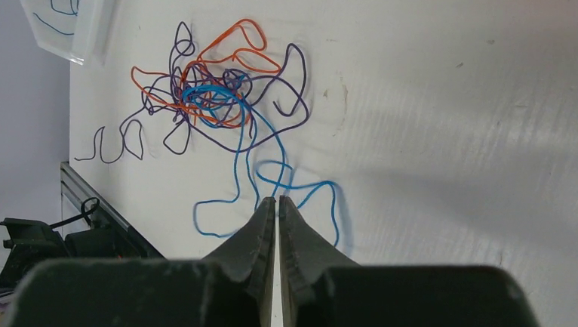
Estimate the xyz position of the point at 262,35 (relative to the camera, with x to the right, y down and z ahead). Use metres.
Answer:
(-0.022, -0.105, 0.266)

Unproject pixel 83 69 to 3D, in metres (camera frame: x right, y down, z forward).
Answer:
(-0.361, -0.164, 0.557)

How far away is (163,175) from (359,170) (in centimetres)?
26.6

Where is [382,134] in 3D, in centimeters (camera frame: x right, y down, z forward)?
(5.8, -1.8, 20.4)

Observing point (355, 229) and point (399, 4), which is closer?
point (399, 4)

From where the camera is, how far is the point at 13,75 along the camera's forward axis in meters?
0.597

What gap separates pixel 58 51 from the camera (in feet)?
1.492

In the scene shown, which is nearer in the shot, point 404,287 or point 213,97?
point 404,287

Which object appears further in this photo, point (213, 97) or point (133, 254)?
point (133, 254)

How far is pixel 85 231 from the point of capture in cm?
48.4

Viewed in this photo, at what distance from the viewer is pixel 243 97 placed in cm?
28.7

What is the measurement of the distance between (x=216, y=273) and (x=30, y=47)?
78.3cm

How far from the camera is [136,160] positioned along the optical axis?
441mm

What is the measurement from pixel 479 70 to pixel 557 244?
0.090m

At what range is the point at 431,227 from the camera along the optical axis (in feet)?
0.618

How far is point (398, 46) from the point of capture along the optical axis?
0.194m

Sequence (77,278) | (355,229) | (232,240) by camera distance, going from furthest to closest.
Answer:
(355,229) → (232,240) → (77,278)

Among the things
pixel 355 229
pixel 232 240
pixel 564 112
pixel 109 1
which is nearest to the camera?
pixel 232 240

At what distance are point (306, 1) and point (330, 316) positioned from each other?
0.243m

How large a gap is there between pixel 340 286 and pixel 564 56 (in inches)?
6.85

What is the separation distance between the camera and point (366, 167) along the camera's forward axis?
0.213 m

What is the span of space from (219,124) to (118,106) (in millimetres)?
249

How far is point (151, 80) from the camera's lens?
1.298 ft
